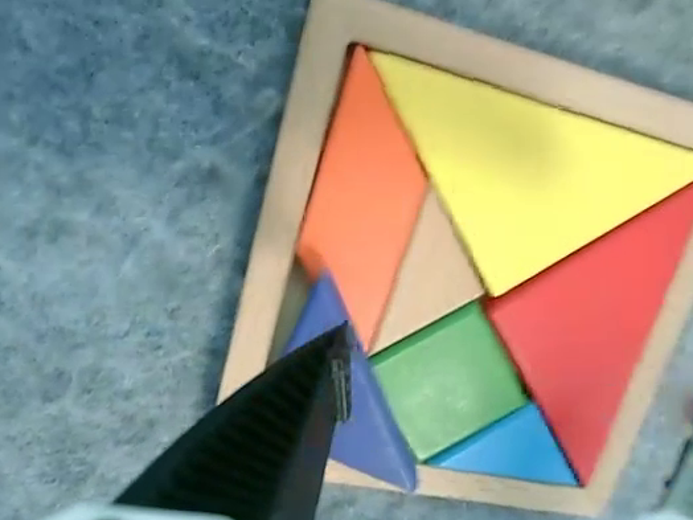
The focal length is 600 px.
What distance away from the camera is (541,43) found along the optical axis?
0.490 feet

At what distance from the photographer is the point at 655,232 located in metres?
0.157

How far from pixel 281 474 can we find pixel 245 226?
75 millimetres

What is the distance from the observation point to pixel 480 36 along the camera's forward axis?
13.9 cm

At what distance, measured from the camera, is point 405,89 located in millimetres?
140

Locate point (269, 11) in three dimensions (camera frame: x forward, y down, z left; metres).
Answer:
(0.140, -0.058, 0.018)

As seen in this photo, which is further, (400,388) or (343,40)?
(400,388)

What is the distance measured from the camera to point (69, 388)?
6.20 inches

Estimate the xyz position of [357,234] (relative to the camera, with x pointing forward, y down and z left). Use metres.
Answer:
(0.148, -0.006, -0.003)

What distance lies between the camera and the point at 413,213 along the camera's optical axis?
0.148 meters

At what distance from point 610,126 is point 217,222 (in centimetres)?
10.2

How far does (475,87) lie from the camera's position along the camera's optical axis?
0.464ft

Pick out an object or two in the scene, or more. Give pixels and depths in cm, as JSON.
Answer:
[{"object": "blue triangle", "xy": [512, 449], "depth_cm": 17.0}, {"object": "pale tan triangle", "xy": [431, 277], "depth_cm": 15.3}, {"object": "yellow triangle", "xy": [527, 191], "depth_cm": 15.0}, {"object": "green square", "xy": [448, 381], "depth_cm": 16.1}, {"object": "orange parallelogram", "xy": [361, 204], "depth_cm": 14.6}, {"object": "red triangle", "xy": [607, 308], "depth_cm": 16.1}]

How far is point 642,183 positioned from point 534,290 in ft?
0.128

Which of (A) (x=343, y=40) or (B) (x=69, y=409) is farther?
(B) (x=69, y=409)

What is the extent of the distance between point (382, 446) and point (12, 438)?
9.7cm

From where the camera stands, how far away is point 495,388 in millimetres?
164
